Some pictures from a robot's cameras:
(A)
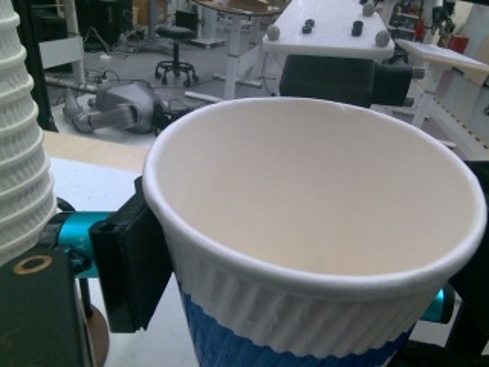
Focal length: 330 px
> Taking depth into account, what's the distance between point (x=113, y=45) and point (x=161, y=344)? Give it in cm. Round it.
approx. 418 cm
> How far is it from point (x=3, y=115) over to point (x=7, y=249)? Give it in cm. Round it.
approx. 7 cm
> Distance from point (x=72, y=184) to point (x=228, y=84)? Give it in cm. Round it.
approx. 247 cm
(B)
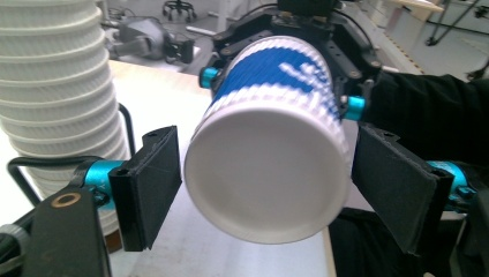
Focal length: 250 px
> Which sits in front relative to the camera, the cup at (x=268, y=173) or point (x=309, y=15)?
the cup at (x=268, y=173)
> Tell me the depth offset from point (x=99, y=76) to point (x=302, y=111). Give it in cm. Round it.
approx. -10 cm
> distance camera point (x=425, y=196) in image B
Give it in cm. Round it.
approx. 7 cm
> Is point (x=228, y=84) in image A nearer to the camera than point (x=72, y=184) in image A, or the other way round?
point (x=72, y=184) in image A
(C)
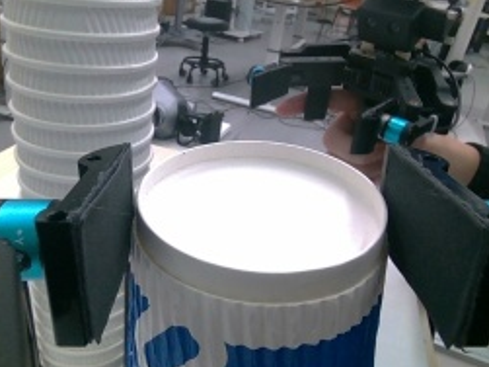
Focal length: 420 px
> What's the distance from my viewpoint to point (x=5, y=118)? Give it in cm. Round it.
approx. 214 cm
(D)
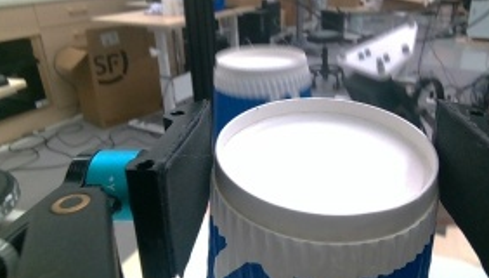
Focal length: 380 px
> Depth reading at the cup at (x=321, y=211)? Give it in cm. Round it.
approx. 7 cm
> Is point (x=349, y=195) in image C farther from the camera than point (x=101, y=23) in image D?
no
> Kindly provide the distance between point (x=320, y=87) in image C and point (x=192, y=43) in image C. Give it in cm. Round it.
approx. 409 cm
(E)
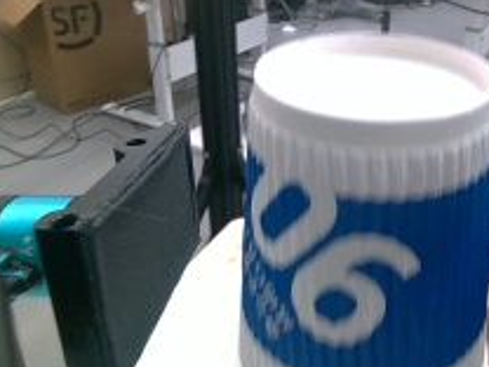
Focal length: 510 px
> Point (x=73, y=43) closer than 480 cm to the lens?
yes
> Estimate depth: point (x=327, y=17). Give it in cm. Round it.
approx. 391 cm
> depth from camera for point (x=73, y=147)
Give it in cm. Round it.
approx. 230 cm
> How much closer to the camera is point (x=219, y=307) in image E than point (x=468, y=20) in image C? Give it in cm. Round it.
210 cm
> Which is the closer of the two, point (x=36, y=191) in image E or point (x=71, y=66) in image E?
point (x=36, y=191) in image E
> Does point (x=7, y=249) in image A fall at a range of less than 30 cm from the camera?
yes
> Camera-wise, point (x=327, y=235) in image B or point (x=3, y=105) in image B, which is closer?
point (x=3, y=105) in image B
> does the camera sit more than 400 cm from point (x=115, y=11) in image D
no
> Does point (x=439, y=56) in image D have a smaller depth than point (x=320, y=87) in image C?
no
